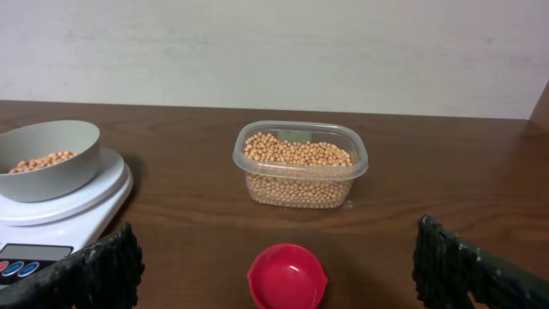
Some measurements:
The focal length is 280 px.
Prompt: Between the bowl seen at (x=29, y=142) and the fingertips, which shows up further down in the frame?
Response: the fingertips

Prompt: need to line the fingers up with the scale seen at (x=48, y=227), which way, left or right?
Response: left

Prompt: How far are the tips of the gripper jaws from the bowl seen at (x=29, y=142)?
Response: 39.1 cm

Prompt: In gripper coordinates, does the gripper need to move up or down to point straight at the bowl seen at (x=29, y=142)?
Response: down

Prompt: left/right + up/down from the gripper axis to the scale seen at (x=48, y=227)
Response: 23.2 cm to the left and 11.7 cm down

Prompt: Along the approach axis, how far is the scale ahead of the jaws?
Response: 15.3 cm

